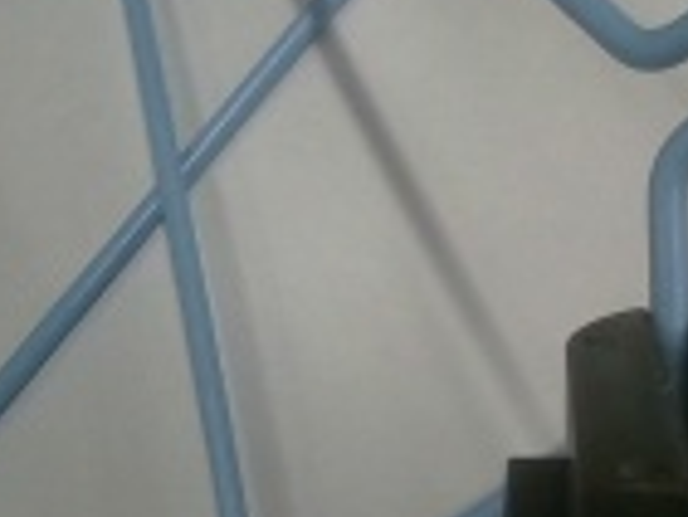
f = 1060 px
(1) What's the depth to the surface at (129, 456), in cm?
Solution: Somewhere near 18 cm.
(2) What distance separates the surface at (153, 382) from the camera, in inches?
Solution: Somewhere near 7 in.
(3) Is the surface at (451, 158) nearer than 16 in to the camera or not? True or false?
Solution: True.
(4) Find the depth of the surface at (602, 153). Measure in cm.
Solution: 19 cm from the camera.
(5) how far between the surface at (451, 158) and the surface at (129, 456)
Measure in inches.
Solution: Around 3 in, point to point.
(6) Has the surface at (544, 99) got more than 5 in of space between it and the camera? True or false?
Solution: True.
